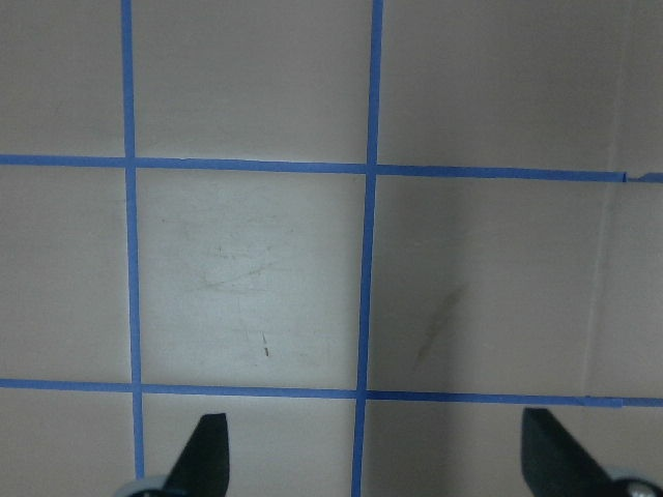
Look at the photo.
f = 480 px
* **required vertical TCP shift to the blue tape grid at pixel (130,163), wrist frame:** up: 11 centimetres
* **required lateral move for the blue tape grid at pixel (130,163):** left
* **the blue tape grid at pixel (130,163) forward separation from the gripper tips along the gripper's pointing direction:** 34 centimetres
